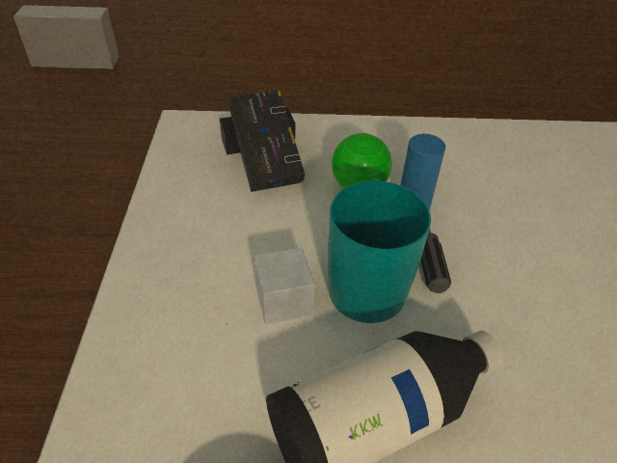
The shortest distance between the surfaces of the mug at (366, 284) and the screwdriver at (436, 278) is 0.7 inches.
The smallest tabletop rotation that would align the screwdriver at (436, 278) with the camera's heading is 3 deg.
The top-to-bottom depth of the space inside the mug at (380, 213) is 3.8 inches.
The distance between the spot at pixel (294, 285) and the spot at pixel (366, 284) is 2.4 inches.
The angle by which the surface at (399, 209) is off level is 89 deg.
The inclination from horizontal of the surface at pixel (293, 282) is 0 deg.
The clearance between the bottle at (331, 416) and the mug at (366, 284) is 1.5 inches.
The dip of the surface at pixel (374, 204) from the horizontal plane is 89 deg.
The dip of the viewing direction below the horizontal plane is 45 deg.
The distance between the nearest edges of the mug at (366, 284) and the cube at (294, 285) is 0.7 inches.
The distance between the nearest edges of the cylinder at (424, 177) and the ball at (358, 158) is 0.6 inches.
